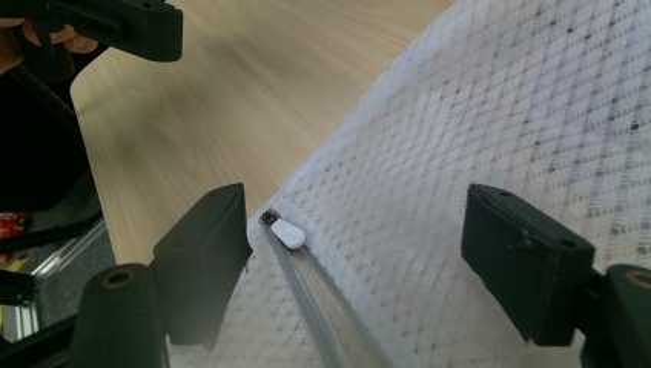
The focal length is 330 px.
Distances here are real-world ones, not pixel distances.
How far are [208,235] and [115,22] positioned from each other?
0.544ft

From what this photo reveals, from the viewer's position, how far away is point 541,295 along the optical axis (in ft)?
0.219

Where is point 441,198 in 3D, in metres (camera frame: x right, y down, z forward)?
(0.048, 0.006, 0.139)

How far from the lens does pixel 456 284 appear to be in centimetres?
12.3

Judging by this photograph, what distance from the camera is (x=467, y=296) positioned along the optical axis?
4.71 inches

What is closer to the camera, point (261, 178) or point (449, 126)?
point (449, 126)

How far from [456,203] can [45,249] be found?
63.01 inches

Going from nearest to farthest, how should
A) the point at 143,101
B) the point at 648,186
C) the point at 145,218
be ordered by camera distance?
1. the point at 648,186
2. the point at 145,218
3. the point at 143,101

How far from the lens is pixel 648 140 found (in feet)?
0.368

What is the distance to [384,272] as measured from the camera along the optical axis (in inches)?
5.47

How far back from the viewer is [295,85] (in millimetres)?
219

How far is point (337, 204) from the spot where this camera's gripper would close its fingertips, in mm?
55

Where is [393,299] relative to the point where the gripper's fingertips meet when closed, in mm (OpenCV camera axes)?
(19, 40, 21)

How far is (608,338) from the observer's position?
0.188 ft

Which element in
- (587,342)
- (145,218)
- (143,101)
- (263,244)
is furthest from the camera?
(143,101)

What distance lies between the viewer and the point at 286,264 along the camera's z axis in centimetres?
16.3

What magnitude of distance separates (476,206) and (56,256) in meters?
1.607

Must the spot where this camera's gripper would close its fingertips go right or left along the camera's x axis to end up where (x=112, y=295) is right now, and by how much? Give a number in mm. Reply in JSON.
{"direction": "left", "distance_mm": 47}

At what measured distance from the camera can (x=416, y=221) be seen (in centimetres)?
14.1

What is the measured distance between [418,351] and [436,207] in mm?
56

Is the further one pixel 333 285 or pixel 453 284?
pixel 333 285

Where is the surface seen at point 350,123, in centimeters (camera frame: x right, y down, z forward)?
(1.3, -3.1, 17.3)

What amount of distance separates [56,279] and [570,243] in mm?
1566

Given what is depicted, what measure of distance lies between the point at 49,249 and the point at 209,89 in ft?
4.701

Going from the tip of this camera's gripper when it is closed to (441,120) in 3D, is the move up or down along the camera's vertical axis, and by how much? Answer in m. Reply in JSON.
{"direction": "up", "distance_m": 0.035}

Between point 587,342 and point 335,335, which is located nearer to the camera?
point 587,342

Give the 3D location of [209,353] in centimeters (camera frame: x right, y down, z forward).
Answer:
(-5.5, 8.1, 15.8)
